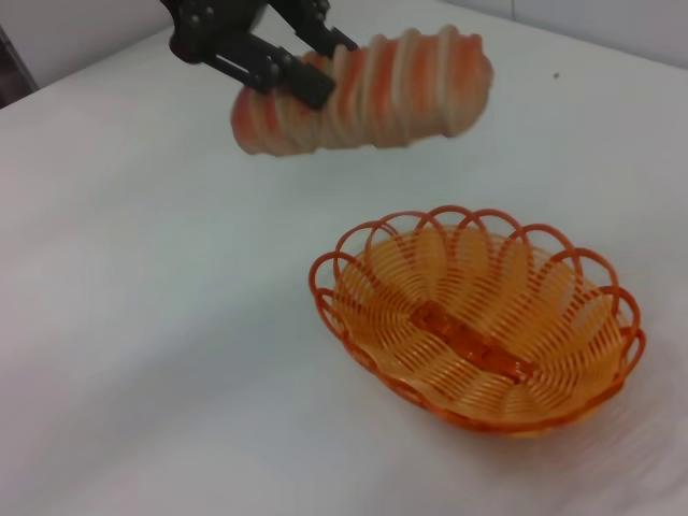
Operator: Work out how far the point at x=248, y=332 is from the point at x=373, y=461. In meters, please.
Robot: 0.130
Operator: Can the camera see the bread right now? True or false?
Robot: True.
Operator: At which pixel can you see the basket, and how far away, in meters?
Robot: x=478, y=324, 0.363 metres
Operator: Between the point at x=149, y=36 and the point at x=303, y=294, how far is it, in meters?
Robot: 0.619
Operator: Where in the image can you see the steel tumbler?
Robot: Steel tumbler not found.
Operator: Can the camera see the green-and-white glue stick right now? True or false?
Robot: False.
